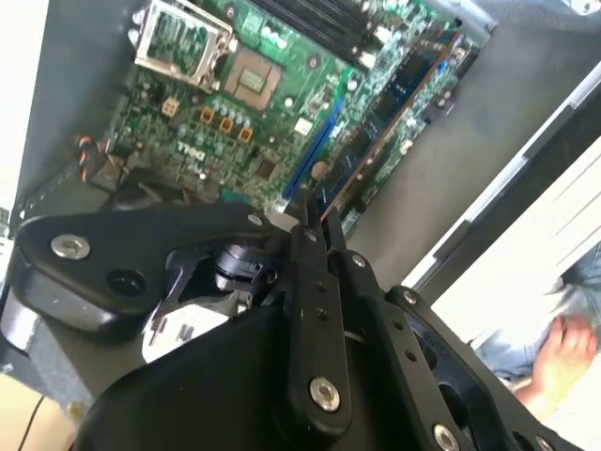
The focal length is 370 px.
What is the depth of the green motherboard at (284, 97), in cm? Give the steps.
Physical span ≈ 16.8 cm
Edges: (284, 23), (284, 207)
Apparent span = 207 - 23 = 184 px
Distance from the camera = focal length × physical span / apparent span = 370 × 16.8 / 184 = 33.8 cm
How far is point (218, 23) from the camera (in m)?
0.287
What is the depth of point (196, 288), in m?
0.101
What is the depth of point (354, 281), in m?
0.109
